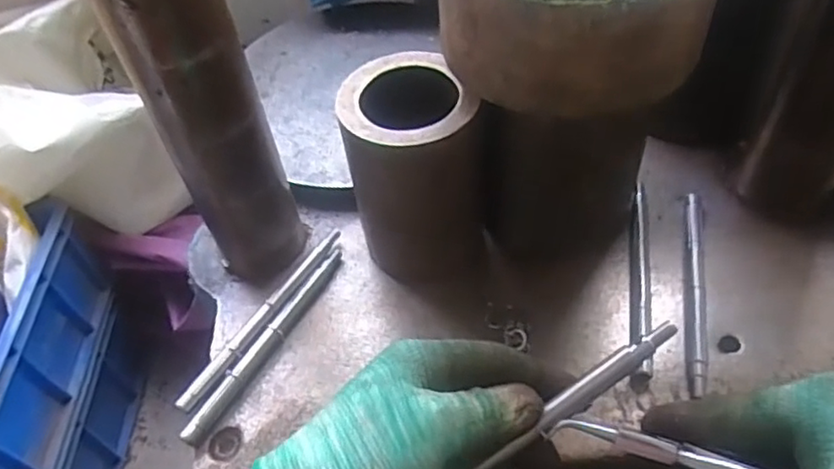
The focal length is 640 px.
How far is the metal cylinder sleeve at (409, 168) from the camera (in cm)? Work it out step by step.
Endpoints: (395, 52), (449, 280)
Physical span ≈ 16.0 cm
Span in pixels = √((449 − 395)² + (280 − 52)²) = 234 px
Distance from the camera = focal length × physical span / span in pixels = 640 × 16.0 / 234 = 43.8 cm
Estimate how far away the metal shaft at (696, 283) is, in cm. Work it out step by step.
Endpoints: (692, 192), (698, 398)
Physical span ≈ 14.0 cm
Span in pixels = √((698 − 692)² + (398 − 192)²) = 206 px
Distance from the camera = focal length × physical span / span in pixels = 640 × 14.0 / 206 = 43.5 cm
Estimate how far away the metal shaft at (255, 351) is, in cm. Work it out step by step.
Endpoints: (341, 249), (186, 444)
Physical span ≈ 16.9 cm
Span in pixels = √((341 − 186)² + (444 − 249)²) = 249 px
Distance from the camera = focal length × physical span / span in pixels = 640 × 16.9 / 249 = 43.4 cm
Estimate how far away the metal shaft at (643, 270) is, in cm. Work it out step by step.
Endpoints: (639, 183), (643, 381)
Physical span ≈ 13.8 cm
Span in pixels = √((643 − 639)² + (381 − 183)²) = 198 px
Distance from the camera = focal length × physical span / span in pixels = 640 × 13.8 / 198 = 44.6 cm
